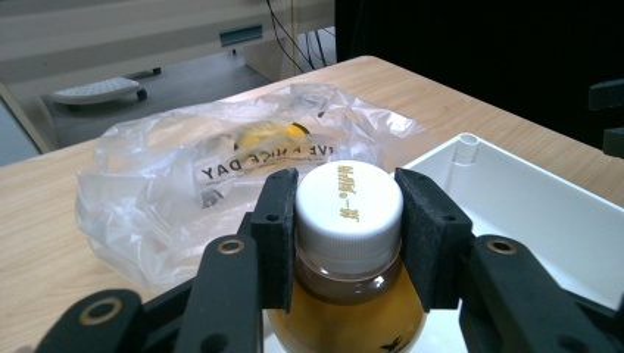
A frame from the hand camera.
- the point at (568, 93) camera range (centimetres): 105.9
- the point at (249, 144) camera range (centimetres): 36.9
- the point at (596, 249) camera range (centimetres): 25.1
- the point at (91, 131) camera range (centimetres): 152.7
- the point at (426, 252) camera range (centimetres): 7.6
- the point at (96, 180) camera range (centimetres): 24.1
